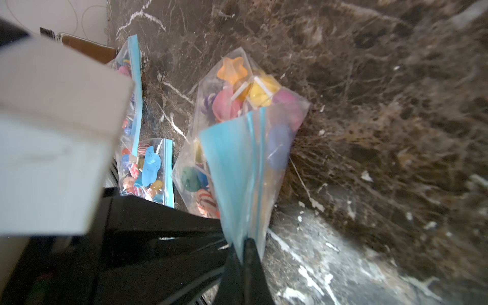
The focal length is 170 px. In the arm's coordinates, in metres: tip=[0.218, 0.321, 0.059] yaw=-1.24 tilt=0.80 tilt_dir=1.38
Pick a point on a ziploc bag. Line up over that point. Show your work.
Ziploc bag: pixel (145, 170)
Spot straight below the gripper: (286, 217)
Error right in the picture ≈ -0.228 m
Error up in the picture ≈ 0.005 m
Picture right, in the arm's axes = (cos(yaw), sin(yaw)) = (cos(-1.24), sin(-1.24)) = (0.325, -0.946)
Picture up, in the arm's axes = (-sin(yaw), cos(yaw)) = (0.946, 0.325)
Move = error right × picture right + error up × picture up = -0.228 × (0.325, -0.946) + 0.005 × (0.946, 0.325) = (-0.069, 0.217) m
New position = tip + move = (0.218, 0.321) + (-0.069, 0.217) = (0.149, 0.538) m
Length of the move = √((-0.069)² + 0.217²) = 0.228 m
Lined up before moving (within 0.02 m)? 0.228 ≥ 0.02, so no
